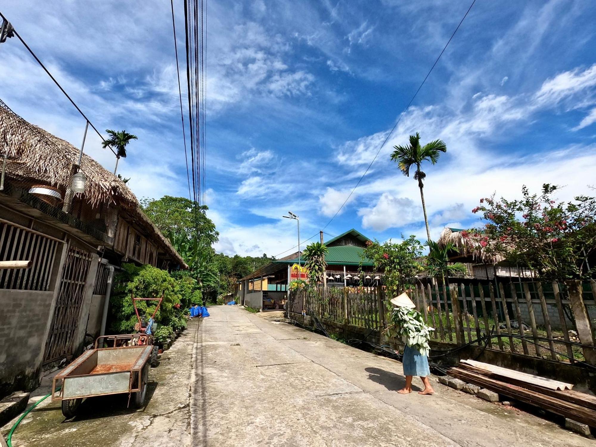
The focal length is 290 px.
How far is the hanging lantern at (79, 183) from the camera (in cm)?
480.9
